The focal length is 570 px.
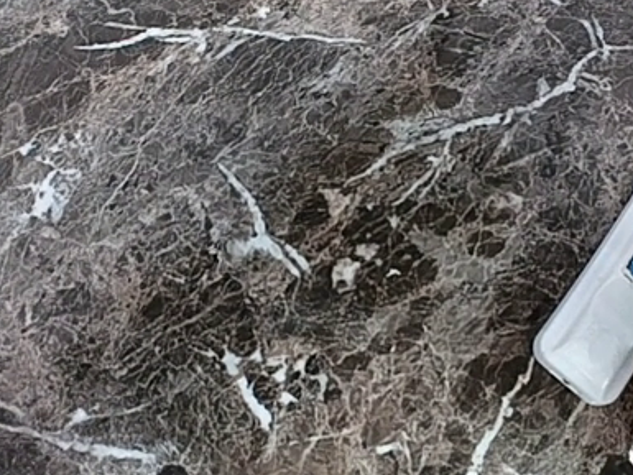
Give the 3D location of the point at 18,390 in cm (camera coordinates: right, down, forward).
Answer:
(-14.6, 7.5, 24.5)

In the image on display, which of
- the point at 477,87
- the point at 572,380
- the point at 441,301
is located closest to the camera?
the point at 572,380

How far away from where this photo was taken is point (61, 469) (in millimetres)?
234

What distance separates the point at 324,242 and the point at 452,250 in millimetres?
61

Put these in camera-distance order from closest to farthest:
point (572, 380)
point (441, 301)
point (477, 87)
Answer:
1. point (572, 380)
2. point (441, 301)
3. point (477, 87)

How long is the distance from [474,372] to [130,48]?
0.25 meters

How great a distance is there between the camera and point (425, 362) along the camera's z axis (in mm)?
249

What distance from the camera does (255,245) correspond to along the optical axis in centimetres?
26.7

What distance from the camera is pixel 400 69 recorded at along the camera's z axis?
0.30 meters

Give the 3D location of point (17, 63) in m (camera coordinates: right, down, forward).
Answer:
(-0.186, -0.102, 0.302)

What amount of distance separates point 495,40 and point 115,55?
0.22 metres

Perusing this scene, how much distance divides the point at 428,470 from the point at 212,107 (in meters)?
0.21

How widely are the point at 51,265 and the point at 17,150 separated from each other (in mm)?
73

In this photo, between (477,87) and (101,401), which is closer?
(101,401)

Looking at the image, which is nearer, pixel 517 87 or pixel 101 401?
pixel 101 401

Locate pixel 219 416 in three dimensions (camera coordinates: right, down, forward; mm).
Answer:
(-44, 80, 243)

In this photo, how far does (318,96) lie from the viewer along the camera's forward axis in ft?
0.96

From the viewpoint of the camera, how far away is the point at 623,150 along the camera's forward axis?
28.2 centimetres

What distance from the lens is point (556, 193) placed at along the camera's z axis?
274mm

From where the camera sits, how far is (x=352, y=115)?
288 millimetres

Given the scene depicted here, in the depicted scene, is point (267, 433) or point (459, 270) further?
point (459, 270)

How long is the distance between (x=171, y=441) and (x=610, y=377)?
200 mm

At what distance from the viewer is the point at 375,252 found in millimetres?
265
